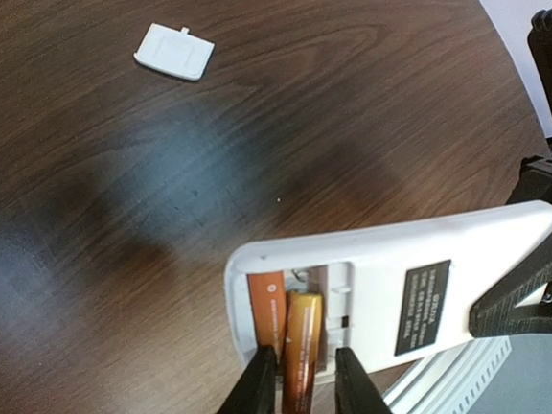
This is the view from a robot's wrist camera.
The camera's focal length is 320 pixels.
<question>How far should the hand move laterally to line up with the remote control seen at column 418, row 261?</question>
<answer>3.3 centimetres to the right</answer>
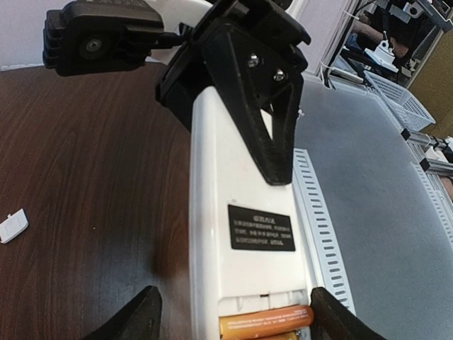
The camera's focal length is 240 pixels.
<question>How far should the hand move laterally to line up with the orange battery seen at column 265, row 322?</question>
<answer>1.1 centimetres to the right</answer>
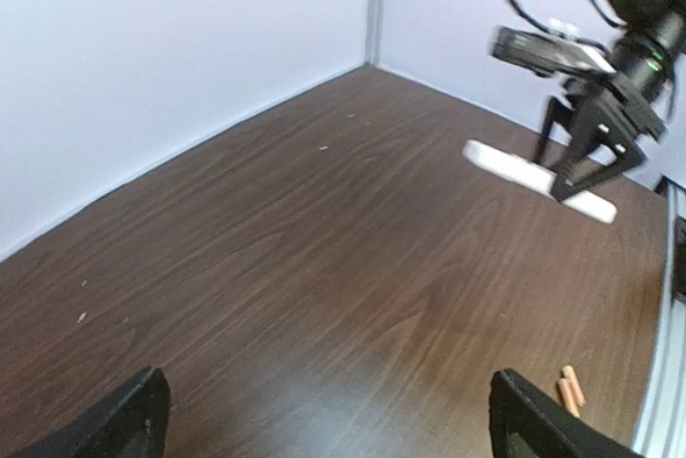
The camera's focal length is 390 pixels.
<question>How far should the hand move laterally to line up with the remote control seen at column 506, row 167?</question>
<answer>13.0 centimetres to the right</answer>
